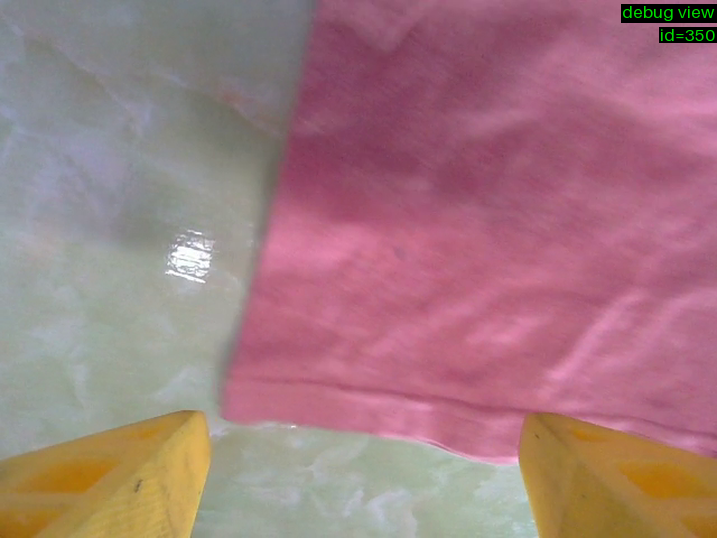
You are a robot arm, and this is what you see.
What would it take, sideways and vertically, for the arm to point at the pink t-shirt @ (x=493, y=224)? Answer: 0.038 m to the right, 0.020 m up
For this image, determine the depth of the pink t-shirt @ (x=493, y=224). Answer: approximately 0.130 m
